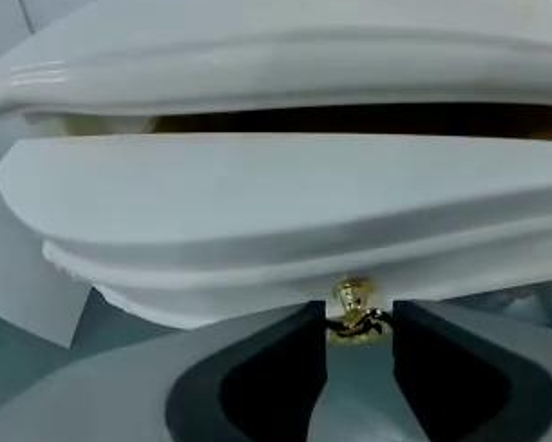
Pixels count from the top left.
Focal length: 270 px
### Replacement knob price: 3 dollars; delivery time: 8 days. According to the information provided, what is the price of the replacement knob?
3 dollars.

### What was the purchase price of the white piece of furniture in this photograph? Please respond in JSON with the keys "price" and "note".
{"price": null, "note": "The purchase price cannot be determined from the photograph."}

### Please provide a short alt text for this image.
A gripper is positioned at a gold-coloured knob on a glossy white piece of furniture.

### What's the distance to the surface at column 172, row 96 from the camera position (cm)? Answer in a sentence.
It's roughly 10.3 cm from the lens.

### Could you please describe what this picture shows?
The picture shows a close view of a glossy white piece of furniture with curved edges, a dark opening and a shiny metal knob, with the dark fingers of a gripper in the foreground.

